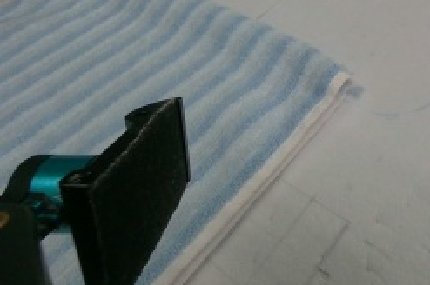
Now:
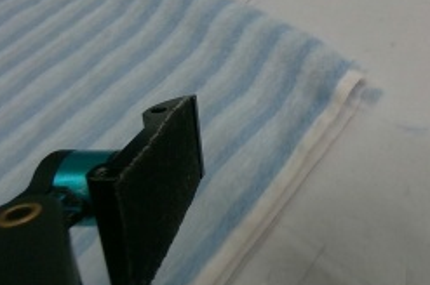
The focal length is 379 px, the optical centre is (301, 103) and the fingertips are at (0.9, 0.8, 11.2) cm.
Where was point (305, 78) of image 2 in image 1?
[306, 77]
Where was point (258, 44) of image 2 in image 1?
[269, 51]
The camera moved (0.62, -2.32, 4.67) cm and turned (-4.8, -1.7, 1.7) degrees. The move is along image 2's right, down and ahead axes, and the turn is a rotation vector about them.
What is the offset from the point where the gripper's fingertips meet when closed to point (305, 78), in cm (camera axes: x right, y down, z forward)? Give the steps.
Match in image 1: (306, 77)
Lens distortion: small
Without the rotation = (306, 77) rotated by (4.8, 1.7, -1.7) degrees = (316, 45)
Parallax in y = 45 − 78 = -33 px
Pixels from centre = 45 − 103 = -58 px
Depth = (focal length × move down − pixels from centre × move ahead) / parallax = (379 × (-2.32) − (-58) × 4.67) / (-33) = (-879.28 − (-270.86)) / (-33) = -608.42 / (-33) = 18.4 cm
Right of the camera = (x − centre x) × depth / focal length = (305 − 301) × 18.4 / 379 = 0.2 cm
Down from the camera = (y − centre y) × depth / focal length = (78 − 103) × 18.4 / 379 = -1.2 cm
Offset = (right, down, depth) − fingertips = (0.2, -1.2, 18.4) − (0.9, 0.8, 11.2) = (-0.7, -2.0, 7.2) cm
If I closed now, would that point be between the fingertips? no
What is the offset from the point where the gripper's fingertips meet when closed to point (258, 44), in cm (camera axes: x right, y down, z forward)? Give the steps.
Match in image 1: (269, 51)
Lens distortion: small
Without the rotation = (269, 51) rotated by (4.8, 1.7, -1.7) degrees = (278, 19)
Parallax in y = 19 − 44 = -25 px
Pixels from centre = 19 − 103 = -84 px
Depth = (focal length × move down − pixels from centre × move ahead) / parallax = (379 × (-2.32) − (-84) × 4.67) / (-25) = (-879.28 − (-392.28)) / (-25) = -487 / (-25) = 19.5 cm
Right of the camera = (x − centre x) × depth / focal length = (258 − 301) × 19.5 / 379 = -2.2 cm
Down from the camera = (y − centre y) × depth / focal length = (44 − 103) × 19.5 / 379 = -3.0 cm
Offset = (right, down, depth) − fingertips = (-2.2, -3.0, 19.5) − (0.9, 0.8, 11.2) = (-3.1, -3.8, 8.3) cm
If I closed now, would that point be between the fingertips? no
